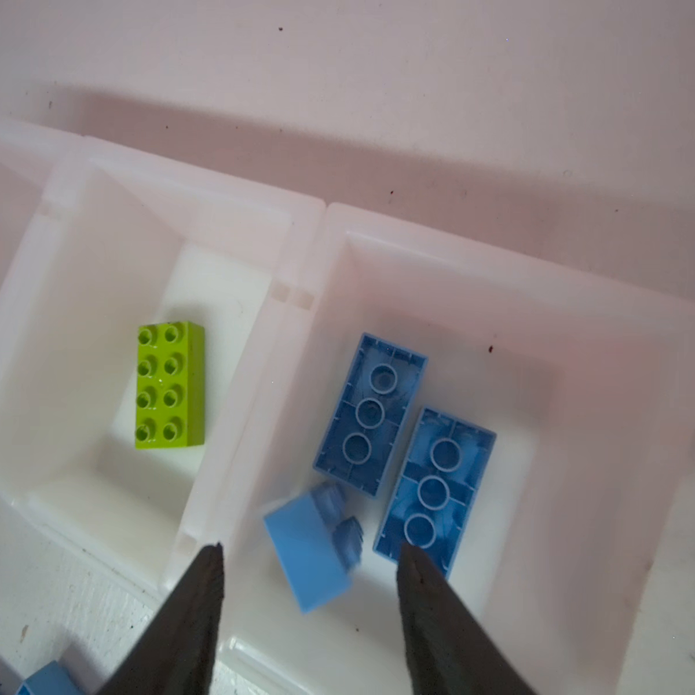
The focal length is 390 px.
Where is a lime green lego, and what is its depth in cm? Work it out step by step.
Location: (170, 343)
Opposite edges: (137, 385), (204, 385)
Span in the image = 204 - 137 = 67 px
True span ≈ 3.6 cm
Depth = focal length · true span / span in the image = 390 · 3.6 / 67 = 21.0 cm
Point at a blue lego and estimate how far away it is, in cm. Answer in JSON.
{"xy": [452, 445], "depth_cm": 16.7}
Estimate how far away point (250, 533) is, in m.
0.143
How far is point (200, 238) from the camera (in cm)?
22.8
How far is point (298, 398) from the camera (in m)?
0.142
